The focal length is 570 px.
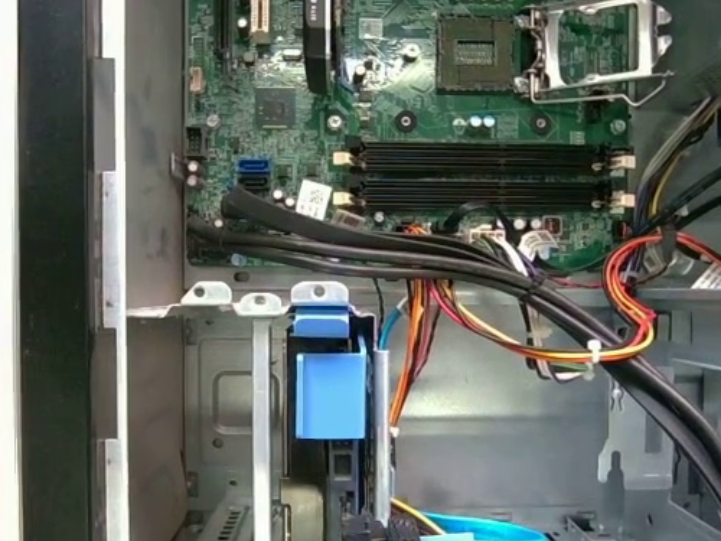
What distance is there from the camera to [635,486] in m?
0.272

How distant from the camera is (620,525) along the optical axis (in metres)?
0.317

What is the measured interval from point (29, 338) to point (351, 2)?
9.86 inches

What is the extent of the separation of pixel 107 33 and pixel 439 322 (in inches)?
8.97

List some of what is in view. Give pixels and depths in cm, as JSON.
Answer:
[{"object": "motherboard", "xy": [436, 84], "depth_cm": 31.8}, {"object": "disk", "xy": [328, 394], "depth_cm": 17.1}]

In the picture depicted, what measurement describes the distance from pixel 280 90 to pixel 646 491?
0.290 meters

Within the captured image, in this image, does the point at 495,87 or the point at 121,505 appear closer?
the point at 121,505

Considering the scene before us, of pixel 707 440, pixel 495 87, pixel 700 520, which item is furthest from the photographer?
pixel 495 87

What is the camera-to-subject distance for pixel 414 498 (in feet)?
1.067

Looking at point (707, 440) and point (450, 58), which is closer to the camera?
point (707, 440)

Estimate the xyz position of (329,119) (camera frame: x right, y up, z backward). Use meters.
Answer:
(-0.017, 0.081, -0.313)

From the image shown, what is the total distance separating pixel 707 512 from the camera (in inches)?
10.76

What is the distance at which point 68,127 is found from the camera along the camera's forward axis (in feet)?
0.508

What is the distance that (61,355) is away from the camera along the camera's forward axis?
15.2 cm

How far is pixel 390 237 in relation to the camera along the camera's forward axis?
0.246 m

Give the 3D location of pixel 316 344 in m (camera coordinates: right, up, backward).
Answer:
(-0.014, -0.023, -0.174)

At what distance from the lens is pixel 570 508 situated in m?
0.330

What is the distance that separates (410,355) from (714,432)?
0.122 meters
